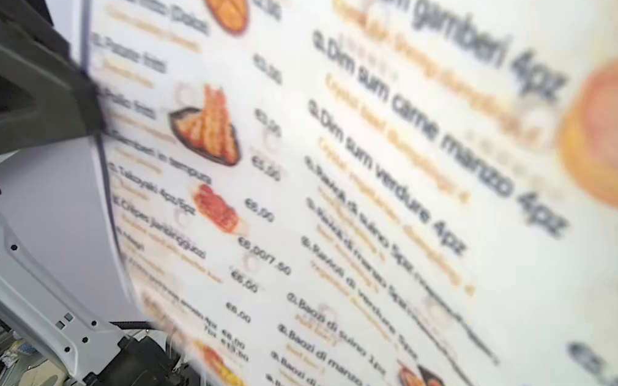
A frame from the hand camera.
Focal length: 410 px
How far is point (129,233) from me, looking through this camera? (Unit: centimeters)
roughly 13.0 centimeters
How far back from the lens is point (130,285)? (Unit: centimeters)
roughly 14.4 centimeters
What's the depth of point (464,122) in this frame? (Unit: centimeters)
roughly 5.6 centimeters
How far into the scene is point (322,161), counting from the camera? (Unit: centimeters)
roughly 7.9 centimeters
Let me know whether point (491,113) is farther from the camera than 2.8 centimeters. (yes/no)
yes
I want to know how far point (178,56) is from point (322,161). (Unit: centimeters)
roughly 3.7 centimeters
